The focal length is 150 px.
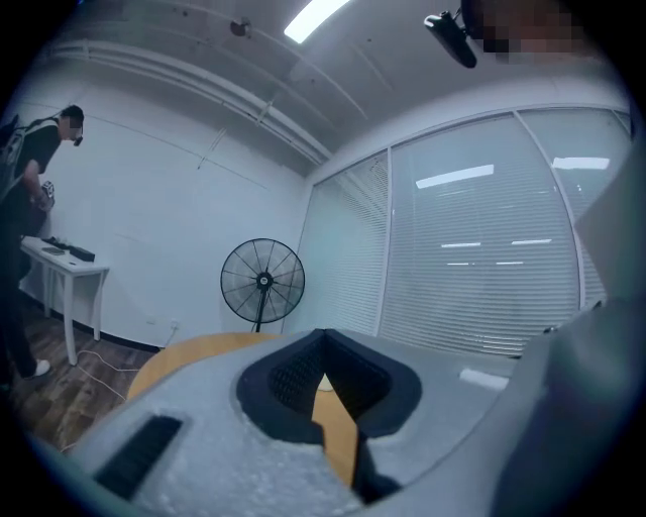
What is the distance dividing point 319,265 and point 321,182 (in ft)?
3.744

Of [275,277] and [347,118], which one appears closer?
[275,277]

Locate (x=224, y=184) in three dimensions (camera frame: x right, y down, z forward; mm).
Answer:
(-1112, -802, 1475)

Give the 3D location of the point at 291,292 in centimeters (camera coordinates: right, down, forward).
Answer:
(-29.3, 36.0, 140.6)

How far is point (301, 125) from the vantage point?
1928 millimetres

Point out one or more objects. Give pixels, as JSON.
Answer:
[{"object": "person", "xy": [29, 150]}]

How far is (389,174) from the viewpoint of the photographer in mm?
1106

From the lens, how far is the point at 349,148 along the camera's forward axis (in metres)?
1.654

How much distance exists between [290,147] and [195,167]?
4.708ft

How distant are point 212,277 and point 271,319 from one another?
763 millimetres

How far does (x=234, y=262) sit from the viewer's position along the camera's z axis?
125.8 centimetres

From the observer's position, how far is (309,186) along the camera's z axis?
2075mm

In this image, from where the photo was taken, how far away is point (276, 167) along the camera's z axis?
76.08 inches

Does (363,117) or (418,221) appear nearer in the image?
(418,221)

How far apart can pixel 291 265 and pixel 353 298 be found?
0.684 metres

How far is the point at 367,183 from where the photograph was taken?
128.4 cm

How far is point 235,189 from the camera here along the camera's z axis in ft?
5.137
